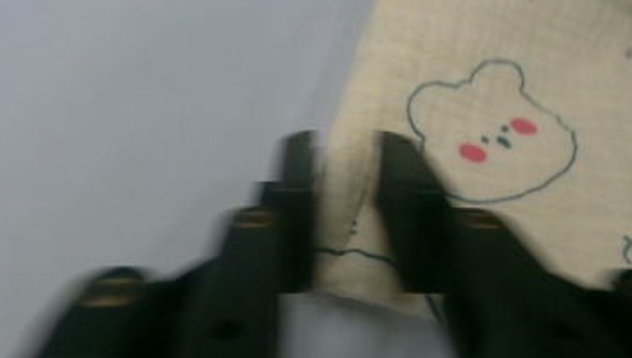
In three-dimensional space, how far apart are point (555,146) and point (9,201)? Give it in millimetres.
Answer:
Around 178 mm, point to point.
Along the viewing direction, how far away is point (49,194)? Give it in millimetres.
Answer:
I'd estimate 123 mm.
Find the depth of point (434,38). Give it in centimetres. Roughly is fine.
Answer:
13 cm.
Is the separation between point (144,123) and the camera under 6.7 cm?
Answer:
no
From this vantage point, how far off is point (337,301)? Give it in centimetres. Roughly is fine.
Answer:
It's 12 cm away.
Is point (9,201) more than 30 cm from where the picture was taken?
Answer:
no
